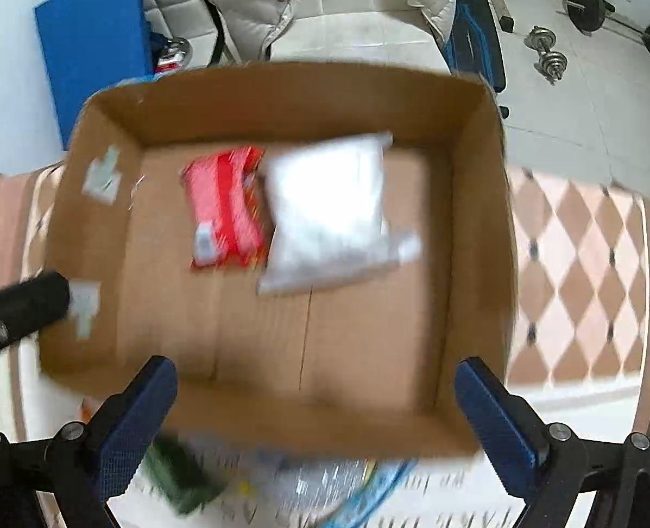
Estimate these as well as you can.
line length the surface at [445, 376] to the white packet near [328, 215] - 181 mm
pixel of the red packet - [225, 215]
